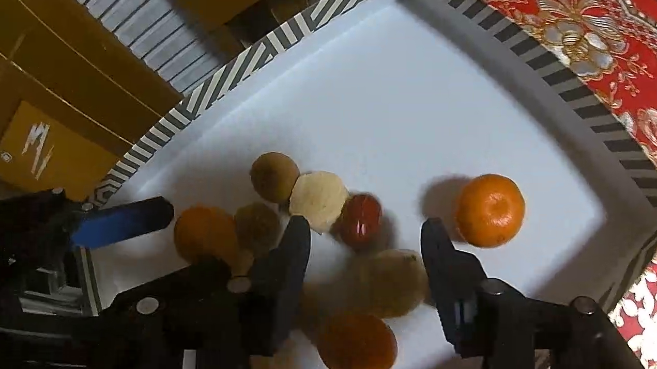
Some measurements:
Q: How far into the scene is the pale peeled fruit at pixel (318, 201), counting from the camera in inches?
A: 6.0
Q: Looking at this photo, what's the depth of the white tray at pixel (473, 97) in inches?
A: 6.8
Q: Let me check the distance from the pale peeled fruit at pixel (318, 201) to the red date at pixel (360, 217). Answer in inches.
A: 0.9
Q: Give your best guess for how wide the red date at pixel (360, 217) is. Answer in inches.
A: 0.7
